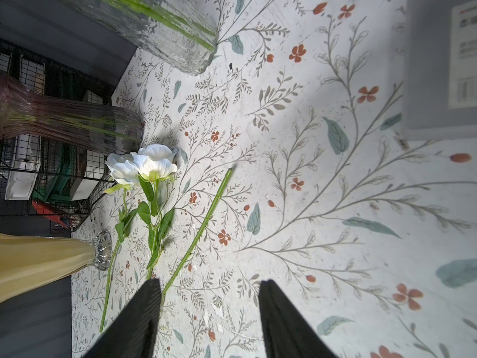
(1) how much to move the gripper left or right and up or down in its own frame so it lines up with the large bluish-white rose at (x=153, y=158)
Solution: 0.091 m to the left; 0.028 m down
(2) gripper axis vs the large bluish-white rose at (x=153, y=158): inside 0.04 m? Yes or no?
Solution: no
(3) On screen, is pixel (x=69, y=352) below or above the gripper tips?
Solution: below
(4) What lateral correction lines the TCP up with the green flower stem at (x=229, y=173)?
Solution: 0.020 m to the right
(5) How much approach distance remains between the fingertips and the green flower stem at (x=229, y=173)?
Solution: approximately 0.158 m
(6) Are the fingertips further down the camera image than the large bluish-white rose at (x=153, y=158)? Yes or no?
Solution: yes
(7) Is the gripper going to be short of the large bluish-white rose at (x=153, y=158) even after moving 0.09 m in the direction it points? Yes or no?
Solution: yes
